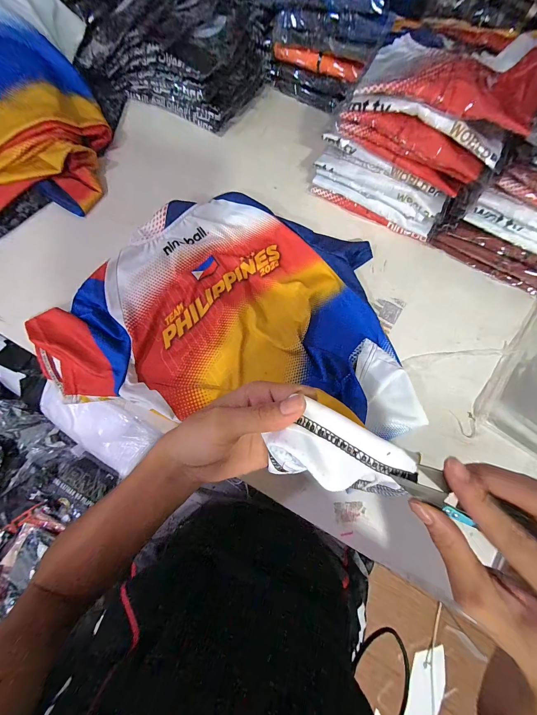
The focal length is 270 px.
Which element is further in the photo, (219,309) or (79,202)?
(79,202)

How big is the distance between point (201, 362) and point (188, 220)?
255 millimetres

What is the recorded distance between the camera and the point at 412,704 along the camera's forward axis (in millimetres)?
1038

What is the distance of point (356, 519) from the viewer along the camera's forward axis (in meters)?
0.39

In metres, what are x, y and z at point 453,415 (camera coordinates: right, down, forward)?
(0.291, 0.092, 0.427)

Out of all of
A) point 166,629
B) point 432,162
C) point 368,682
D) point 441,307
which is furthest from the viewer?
point 368,682

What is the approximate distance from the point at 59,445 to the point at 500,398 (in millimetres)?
1501

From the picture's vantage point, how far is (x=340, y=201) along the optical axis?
51.4cm

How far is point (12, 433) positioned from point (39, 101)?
1157 mm

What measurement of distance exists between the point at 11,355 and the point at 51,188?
2.775 ft

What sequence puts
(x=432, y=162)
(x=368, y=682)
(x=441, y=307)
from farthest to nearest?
(x=368, y=682) → (x=441, y=307) → (x=432, y=162)

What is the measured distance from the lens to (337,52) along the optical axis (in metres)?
0.48

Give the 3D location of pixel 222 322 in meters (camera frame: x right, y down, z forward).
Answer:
(-0.076, -0.059, 0.450)

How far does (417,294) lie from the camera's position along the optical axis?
1.598ft

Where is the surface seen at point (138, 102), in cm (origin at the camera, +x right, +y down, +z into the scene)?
(-26.6, -52.4, 55.5)

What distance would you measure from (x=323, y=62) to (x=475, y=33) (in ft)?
0.80

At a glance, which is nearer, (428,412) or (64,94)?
(428,412)

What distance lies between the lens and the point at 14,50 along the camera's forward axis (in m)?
0.51

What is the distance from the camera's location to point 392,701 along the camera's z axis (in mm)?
999

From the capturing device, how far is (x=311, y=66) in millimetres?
525

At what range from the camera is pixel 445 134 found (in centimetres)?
36.4

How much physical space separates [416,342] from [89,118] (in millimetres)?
737

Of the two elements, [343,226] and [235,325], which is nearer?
[235,325]
